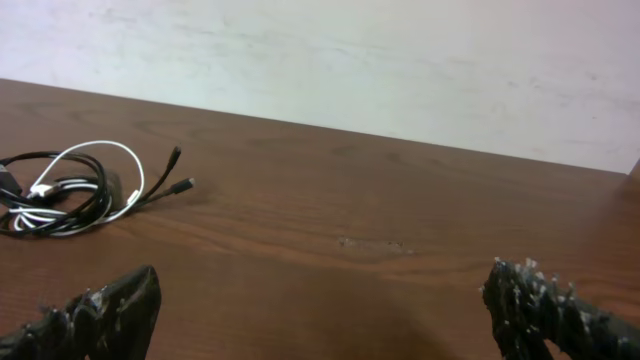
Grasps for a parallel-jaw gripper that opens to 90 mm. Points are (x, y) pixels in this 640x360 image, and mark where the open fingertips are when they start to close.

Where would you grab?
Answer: [[146, 189], [156, 209]]

